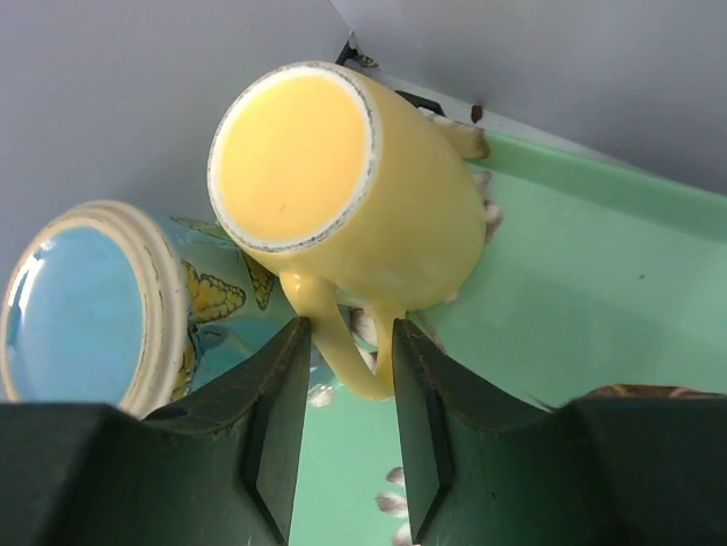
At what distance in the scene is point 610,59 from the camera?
16.0 centimetres

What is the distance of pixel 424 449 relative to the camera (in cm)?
8.2

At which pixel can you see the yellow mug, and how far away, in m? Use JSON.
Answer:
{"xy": [375, 215], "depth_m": 0.124}

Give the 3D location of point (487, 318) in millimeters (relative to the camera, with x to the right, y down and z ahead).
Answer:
(54, 20, 201)

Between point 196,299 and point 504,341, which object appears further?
point 504,341

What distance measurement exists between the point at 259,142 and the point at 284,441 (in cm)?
8.3

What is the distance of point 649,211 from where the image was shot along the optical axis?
178mm

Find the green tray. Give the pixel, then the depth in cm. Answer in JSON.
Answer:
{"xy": [572, 261], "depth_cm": 18.9}

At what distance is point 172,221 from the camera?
0.470 ft

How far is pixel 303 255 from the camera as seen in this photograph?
12.5 centimetres

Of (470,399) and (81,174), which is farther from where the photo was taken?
(81,174)

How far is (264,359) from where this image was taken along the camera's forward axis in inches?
4.03

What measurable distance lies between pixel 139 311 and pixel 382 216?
7.3cm

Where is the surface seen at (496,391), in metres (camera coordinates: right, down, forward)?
(0.025, 0.023, 0.087)

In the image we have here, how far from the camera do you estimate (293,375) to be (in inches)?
4.25

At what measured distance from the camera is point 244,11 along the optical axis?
194 mm

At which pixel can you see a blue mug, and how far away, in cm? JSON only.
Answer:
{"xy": [85, 296], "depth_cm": 13.8}

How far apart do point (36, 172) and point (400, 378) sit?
5.65 inches

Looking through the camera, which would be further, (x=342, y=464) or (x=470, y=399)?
(x=342, y=464)

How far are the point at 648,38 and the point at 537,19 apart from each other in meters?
0.037
